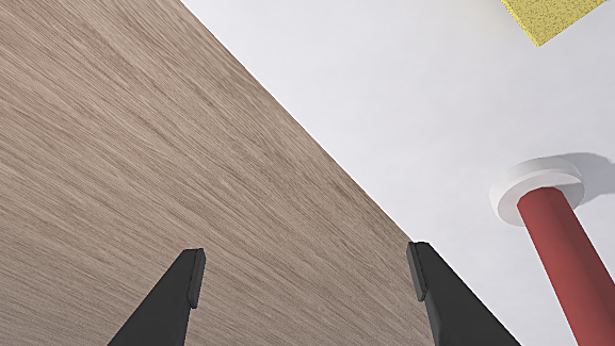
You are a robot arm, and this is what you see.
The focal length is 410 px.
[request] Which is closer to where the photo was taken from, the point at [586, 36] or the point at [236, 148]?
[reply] point at [586, 36]
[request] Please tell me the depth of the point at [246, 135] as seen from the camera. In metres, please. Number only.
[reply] 1.61
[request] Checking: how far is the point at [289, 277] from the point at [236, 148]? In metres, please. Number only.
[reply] 0.97
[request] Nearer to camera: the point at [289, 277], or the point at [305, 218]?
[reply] point at [305, 218]
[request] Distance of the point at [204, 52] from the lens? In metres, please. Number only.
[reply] 1.37
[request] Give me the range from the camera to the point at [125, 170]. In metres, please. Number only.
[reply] 1.76
